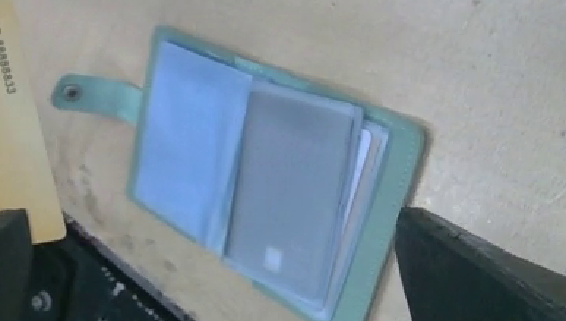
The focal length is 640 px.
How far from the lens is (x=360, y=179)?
276mm

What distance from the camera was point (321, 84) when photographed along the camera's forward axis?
11.20 inches

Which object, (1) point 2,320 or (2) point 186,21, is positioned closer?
(1) point 2,320

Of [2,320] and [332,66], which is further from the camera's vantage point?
[332,66]

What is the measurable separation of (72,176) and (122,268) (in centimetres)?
7.0

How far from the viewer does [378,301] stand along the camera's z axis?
28.5 centimetres

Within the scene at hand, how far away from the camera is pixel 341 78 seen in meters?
0.28

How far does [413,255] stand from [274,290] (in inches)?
6.78

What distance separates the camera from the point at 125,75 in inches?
14.19

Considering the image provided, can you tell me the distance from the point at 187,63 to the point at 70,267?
0.550ft

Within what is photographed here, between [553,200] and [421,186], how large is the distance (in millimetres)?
49

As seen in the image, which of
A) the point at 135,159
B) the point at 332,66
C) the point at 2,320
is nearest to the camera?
the point at 2,320

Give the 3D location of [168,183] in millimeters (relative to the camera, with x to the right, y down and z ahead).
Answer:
(-62, 12, 342)

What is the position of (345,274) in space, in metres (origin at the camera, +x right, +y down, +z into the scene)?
(0.026, 0.049, 0.284)

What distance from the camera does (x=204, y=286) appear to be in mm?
346

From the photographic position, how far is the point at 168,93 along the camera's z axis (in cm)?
33.8

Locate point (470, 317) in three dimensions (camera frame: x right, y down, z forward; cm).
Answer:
(3.0, 2.6, 11.0)

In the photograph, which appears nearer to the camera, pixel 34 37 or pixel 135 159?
pixel 135 159

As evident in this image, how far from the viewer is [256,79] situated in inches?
11.92

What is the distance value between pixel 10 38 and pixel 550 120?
0.18 metres

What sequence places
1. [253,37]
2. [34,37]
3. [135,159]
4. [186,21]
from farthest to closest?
1. [34,37]
2. [135,159]
3. [186,21]
4. [253,37]

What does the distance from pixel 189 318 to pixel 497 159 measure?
19.5 cm

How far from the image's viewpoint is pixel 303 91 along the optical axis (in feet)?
0.95
